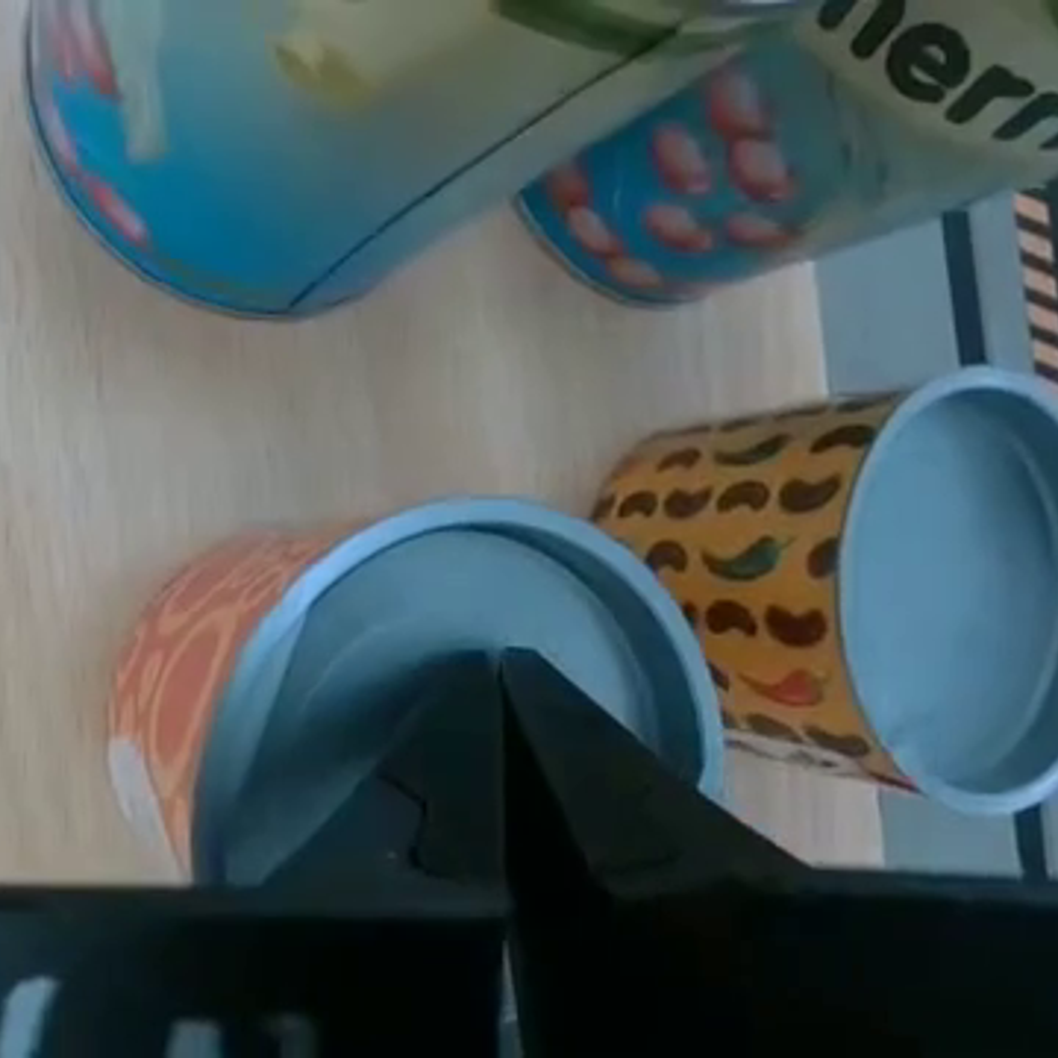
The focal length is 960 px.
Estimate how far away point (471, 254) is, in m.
0.169
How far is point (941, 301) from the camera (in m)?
1.664
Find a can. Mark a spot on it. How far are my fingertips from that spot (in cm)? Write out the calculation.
Where the fingertips would meet: pixel (485, 704), depth ~ 10.9 cm
Can: pixel (877, 533), depth ~ 13.5 cm
Forward = object depth - fingertip depth = 13.5 - 10.9 = 2.6 cm
Right of the fingertips ~ 5.8 cm
Down from the fingertips ~ -1.9 cm
Distance = sqrt(forward**2 + right**2 + down**2) = sqrt(2.6**2 + 5.8**2 + (-1.9)**2) = 6.6 cm
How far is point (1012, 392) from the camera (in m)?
0.139
